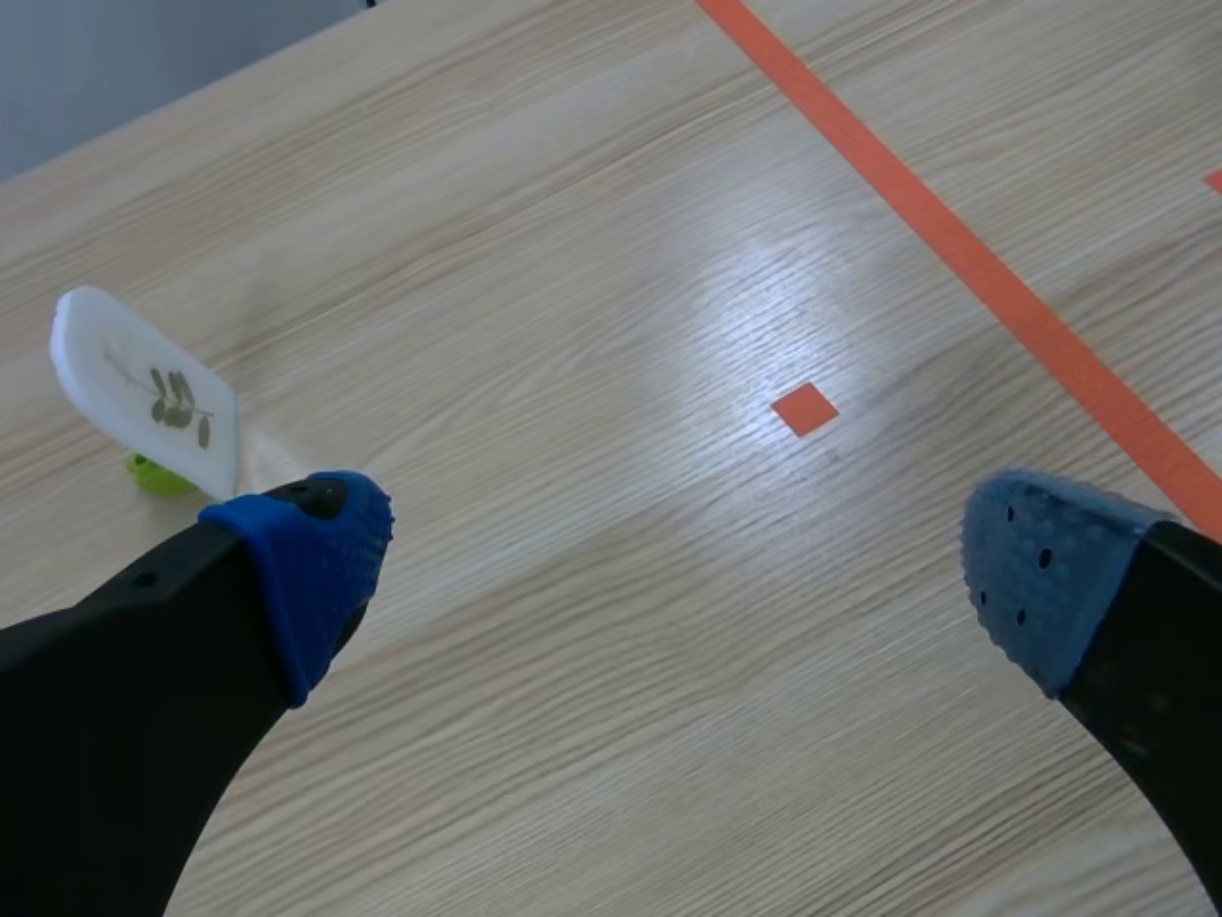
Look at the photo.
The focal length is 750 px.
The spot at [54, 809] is 23 cm above the table.
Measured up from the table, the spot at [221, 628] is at 22 cm.
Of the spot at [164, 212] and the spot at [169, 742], the spot at [164, 212] is lower.
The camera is 29 cm above the table.
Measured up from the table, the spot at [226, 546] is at 22 cm.
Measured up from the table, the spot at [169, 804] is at 22 cm.
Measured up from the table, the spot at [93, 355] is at 9 cm.
